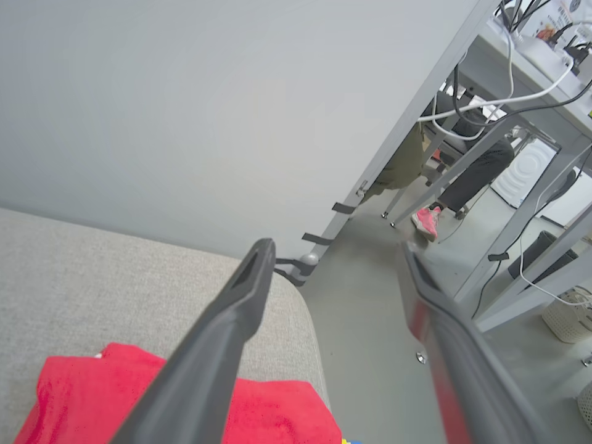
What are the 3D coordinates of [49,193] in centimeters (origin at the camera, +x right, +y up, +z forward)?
(-40.5, 4.6, 52.2)

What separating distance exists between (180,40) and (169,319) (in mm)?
338

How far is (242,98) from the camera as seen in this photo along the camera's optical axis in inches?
17.63

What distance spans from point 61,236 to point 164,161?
0.672 ft

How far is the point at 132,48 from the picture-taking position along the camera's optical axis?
1.290ft

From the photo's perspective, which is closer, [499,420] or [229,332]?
[499,420]

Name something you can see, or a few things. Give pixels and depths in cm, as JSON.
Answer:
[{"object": "garment", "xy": [85, 395], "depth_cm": 20.4}]

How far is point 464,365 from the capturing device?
0.059 metres

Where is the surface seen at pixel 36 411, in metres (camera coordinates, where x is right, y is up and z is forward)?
(-0.162, -0.118, 0.194)

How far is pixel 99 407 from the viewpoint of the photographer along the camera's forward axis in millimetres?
203

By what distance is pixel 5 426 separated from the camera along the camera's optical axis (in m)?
0.197

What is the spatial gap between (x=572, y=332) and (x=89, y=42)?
2.048m

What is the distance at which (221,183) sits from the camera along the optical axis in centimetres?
53.5

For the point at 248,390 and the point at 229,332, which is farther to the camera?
the point at 248,390

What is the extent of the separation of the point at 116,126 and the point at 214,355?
1.606 ft

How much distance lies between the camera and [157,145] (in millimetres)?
482

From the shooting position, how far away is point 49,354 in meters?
0.239

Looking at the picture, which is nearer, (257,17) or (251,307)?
(251,307)
